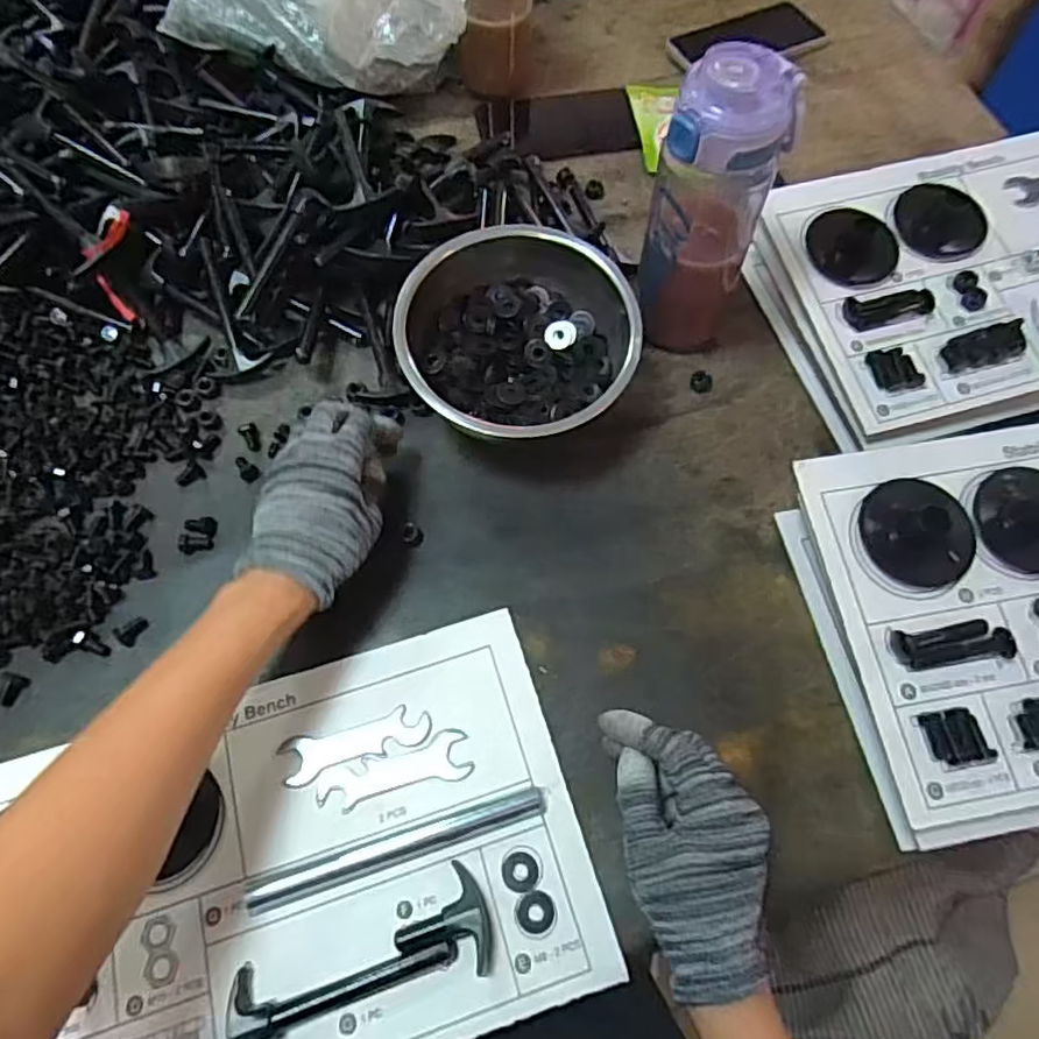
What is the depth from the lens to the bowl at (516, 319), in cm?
52.2
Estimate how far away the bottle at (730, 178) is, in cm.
48.8
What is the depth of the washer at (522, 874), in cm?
40.7
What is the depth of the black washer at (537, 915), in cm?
39.8
